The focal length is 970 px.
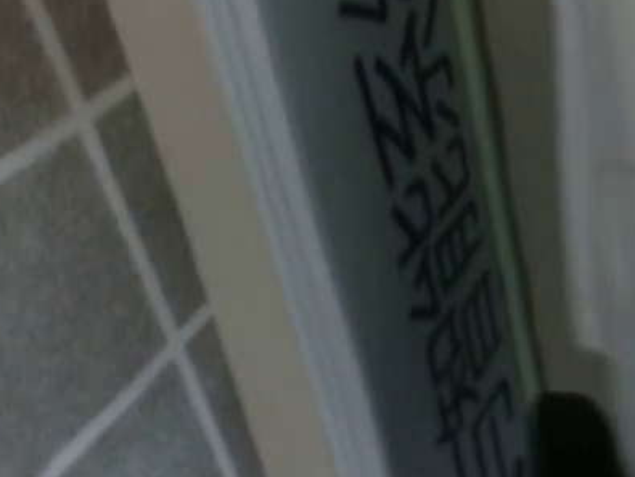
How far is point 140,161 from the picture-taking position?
16.1 cm

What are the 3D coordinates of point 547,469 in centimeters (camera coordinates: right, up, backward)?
(2.2, -2.2, -9.1)

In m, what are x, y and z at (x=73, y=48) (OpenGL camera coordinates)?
(-0.037, 0.029, -0.150)

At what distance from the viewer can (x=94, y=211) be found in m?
0.154

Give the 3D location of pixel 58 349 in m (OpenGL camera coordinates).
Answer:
(-0.039, -0.017, -0.149)

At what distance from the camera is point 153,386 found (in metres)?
0.165

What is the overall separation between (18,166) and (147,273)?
0.030m

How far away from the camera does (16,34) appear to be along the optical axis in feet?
0.466

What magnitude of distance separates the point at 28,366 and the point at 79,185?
0.028 metres

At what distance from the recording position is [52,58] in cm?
14.7

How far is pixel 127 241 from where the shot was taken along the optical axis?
0.160 m

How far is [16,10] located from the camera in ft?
0.467

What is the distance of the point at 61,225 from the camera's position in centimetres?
14.9

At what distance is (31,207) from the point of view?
14.4 cm

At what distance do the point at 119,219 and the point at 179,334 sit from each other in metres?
0.024

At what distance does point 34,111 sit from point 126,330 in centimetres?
3.8
